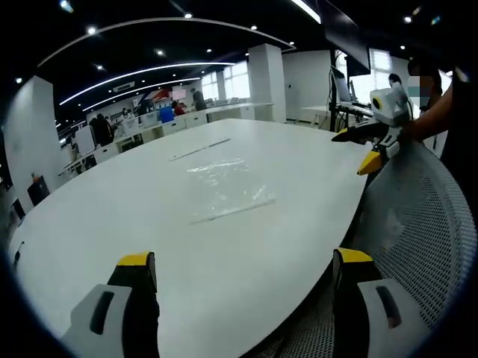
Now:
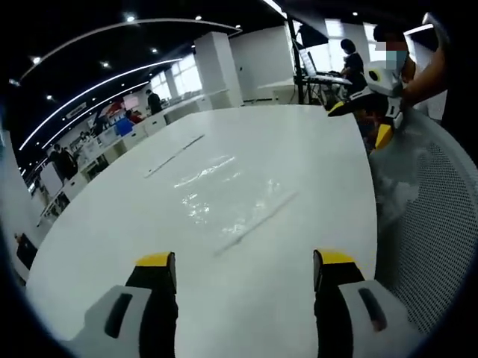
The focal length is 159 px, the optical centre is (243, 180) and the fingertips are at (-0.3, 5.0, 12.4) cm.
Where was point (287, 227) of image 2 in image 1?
[256, 220]
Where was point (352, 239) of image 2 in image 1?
[309, 244]
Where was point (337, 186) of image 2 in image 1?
[319, 200]
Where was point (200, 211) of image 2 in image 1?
[199, 193]
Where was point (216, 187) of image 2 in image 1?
[219, 179]
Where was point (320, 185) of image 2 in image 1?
[303, 196]
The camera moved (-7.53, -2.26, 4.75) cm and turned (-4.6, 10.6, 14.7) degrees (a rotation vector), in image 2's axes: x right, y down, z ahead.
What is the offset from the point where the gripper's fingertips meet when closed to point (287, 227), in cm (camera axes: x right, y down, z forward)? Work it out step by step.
Match in image 1: (256, 220)
Lens distortion: small
Without the rotation = (256, 220) rotated by (4.6, -10.6, -14.7) degrees = (235, 206)
Shift in x = 235 - 287 = -52 px
Pixels from centre = 235 - 243 = -8 px
Depth = (focal length · move right - pixels from centre · move ahead) / shift = (159 · (-7.53) - (-8) · 4.75) / (-52) = (-1197.27 - (-38)) / (-52) = -1159.27 / (-52) = 22.3 cm
Right of the camera ≈ 6.6 cm
Down from the camera ≈ 7.1 cm
Offset = (right, down, depth) - fingertips = (6.6, 7.1, 22.3) - (-0.3, 5.0, 12.4) = (6.9, 2.1, 9.9) cm
Would the fingertips close on that exact spot? no
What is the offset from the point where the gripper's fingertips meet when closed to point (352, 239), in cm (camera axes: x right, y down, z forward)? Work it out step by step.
Match in image 1: (309, 244)
Lens distortion: too large to triangulate
Depth by eye ≈ 16.8 cm
Right of the camera ≈ 14.9 cm
Down from the camera ≈ 8.1 cm
Offset = (right, down, depth) - fingertips = (14.9, 8.1, 16.8) - (-0.3, 5.0, 12.4) = (15.2, 3.1, 4.4) cm
Would the fingertips close on that exact spot? no
